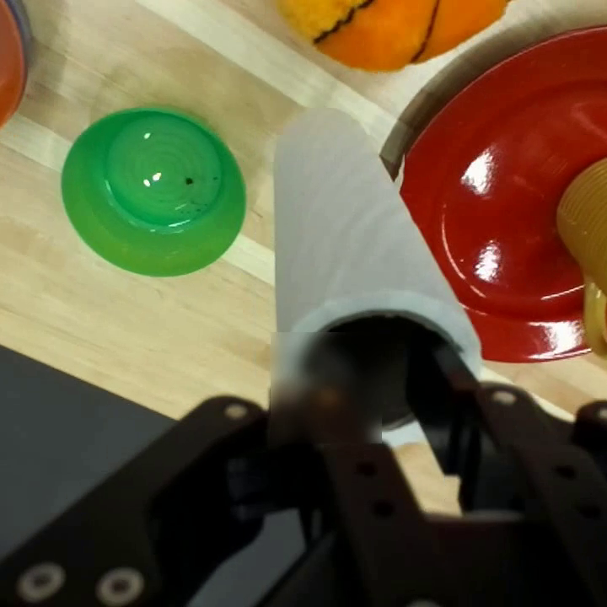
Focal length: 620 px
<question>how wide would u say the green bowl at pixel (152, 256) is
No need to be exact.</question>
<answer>118 millimetres</answer>
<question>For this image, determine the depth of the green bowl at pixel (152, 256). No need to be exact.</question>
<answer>438 millimetres</answer>
